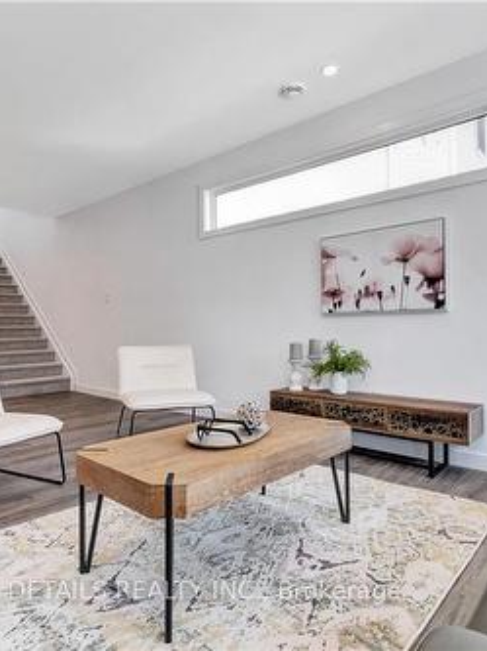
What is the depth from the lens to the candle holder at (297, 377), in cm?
374.4
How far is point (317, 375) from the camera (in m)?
3.735
